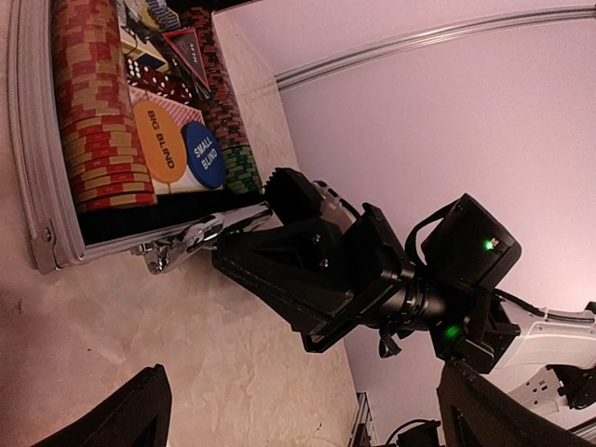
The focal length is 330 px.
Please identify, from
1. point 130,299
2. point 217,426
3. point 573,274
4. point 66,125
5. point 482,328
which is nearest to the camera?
point 66,125

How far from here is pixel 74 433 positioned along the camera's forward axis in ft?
0.173

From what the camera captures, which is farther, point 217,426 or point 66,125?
point 217,426

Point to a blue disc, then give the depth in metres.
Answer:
(203,154), 0.201 metres

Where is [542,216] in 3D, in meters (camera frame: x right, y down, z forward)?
(0.517, -0.016, 0.567)

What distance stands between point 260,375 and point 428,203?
51.2 cm

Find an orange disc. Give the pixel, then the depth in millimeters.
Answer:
(161, 142), 167 millimeters

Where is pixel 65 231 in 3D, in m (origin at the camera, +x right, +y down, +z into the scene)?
(-0.081, 0.003, 0.095)

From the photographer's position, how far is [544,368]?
0.324 meters

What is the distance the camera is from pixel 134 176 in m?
0.123

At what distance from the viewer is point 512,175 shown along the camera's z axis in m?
0.590

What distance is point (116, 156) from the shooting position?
0.117 meters

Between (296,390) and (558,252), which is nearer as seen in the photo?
(296,390)

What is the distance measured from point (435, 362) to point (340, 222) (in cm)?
52.9

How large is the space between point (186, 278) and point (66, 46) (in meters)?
0.155

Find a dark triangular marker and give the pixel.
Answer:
(186, 46)

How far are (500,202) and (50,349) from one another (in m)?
0.724

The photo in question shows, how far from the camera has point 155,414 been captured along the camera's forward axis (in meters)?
0.083

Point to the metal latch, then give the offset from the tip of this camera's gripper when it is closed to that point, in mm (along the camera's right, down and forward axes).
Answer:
[172, 247], offset (-62, -40, 57)

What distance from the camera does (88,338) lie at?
0.390 ft

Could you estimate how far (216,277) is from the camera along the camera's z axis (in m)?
0.244
